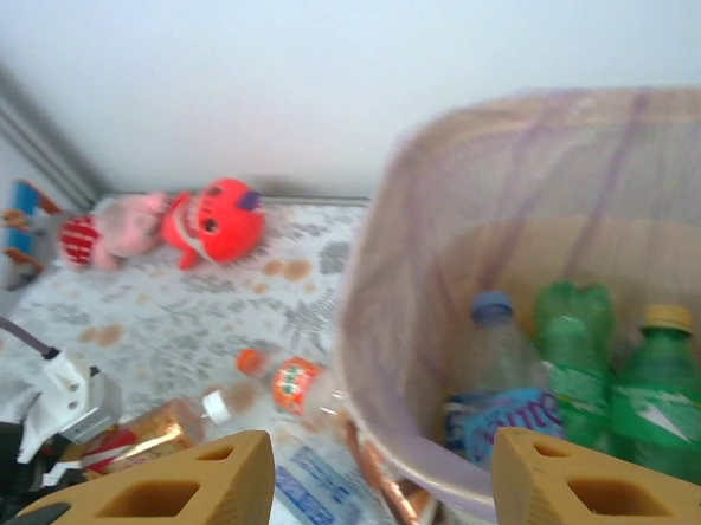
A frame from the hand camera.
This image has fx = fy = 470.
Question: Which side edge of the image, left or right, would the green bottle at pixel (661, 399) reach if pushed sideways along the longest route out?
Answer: left

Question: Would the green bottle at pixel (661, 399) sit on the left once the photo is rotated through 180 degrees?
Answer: yes

